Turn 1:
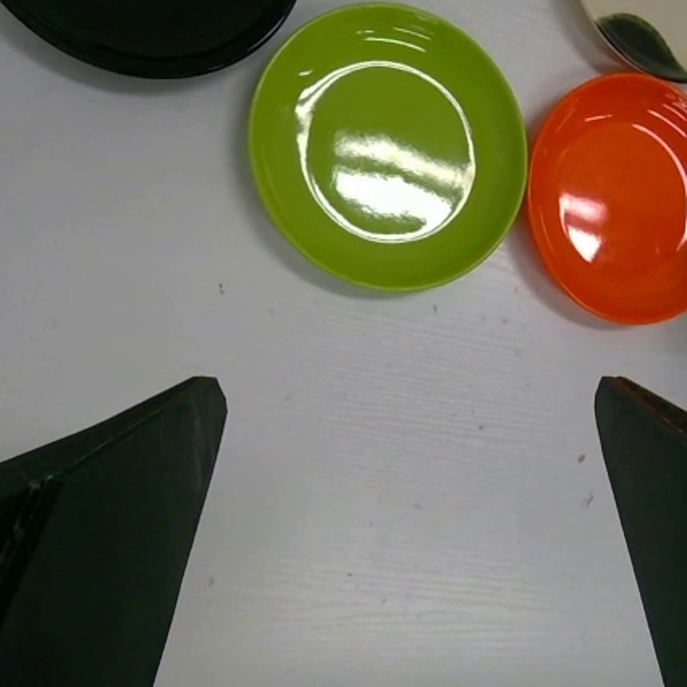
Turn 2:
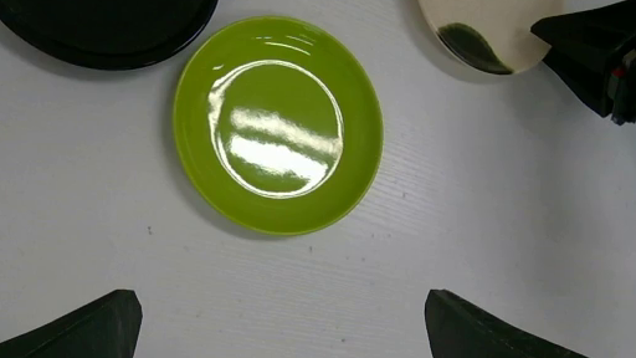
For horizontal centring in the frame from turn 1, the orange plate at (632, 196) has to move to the left.
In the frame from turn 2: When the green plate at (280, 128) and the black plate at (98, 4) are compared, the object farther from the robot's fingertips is the black plate.
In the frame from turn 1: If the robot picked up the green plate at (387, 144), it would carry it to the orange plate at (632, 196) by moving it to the right in the frame.
